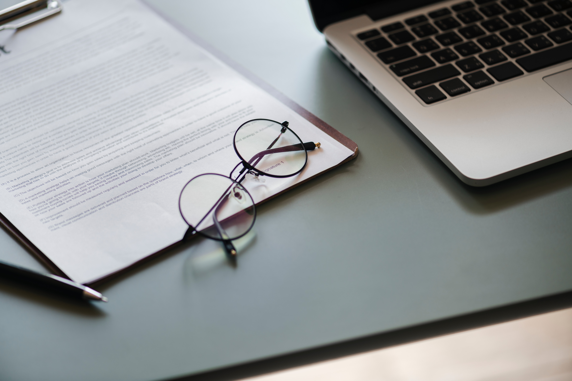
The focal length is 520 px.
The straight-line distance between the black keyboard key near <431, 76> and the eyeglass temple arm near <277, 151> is 5.2in.
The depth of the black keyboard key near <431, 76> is 15.5in.
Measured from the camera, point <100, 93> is 16.7in away.
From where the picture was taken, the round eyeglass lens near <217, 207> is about 13.4in away.
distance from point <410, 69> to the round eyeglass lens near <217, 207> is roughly 7.3in
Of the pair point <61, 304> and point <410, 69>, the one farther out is point <410, 69>.
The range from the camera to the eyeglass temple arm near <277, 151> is 14.7in.
